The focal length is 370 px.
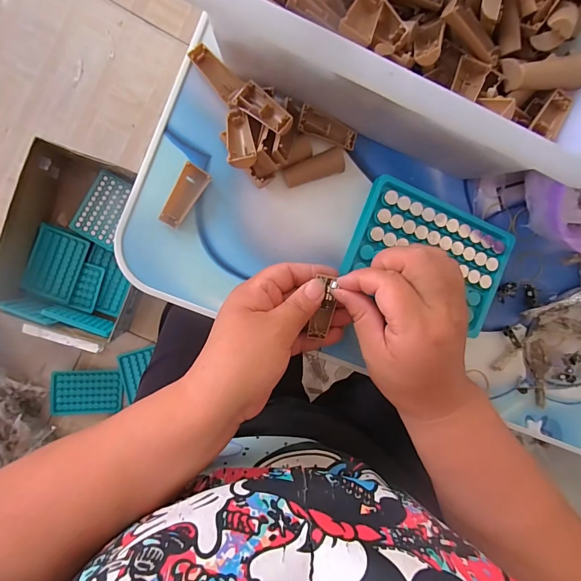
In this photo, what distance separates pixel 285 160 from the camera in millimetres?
279

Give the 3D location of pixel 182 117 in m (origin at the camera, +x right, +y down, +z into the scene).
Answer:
(-0.085, -0.136, 0.288)

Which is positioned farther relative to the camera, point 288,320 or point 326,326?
point 326,326

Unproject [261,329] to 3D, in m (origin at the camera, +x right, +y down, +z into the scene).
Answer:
(-0.019, 0.025, 0.235)

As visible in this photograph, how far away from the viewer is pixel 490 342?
13.42 inches

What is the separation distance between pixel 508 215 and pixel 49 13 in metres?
0.936

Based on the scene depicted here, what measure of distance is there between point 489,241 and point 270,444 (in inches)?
10.09

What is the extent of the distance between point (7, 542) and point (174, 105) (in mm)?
301

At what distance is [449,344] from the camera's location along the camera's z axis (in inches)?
8.98

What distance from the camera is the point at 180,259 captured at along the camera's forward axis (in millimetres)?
297

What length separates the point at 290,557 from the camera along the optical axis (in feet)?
0.630

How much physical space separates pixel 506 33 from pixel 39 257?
2.693 feet

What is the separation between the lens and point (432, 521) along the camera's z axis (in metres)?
0.234

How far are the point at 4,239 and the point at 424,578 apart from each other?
778 millimetres

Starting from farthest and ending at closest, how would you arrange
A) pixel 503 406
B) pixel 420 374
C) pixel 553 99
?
pixel 503 406
pixel 553 99
pixel 420 374

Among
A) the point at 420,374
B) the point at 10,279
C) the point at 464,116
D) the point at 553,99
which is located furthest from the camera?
the point at 10,279

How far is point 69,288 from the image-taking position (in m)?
0.753

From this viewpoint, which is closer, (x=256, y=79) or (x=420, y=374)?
(x=420, y=374)

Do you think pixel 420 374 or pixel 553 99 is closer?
pixel 420 374

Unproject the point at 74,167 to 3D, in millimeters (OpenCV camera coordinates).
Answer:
(-449, -256, 761)

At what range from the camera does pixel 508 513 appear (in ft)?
0.816

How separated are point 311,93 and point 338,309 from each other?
169mm

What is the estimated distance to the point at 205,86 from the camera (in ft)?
0.936
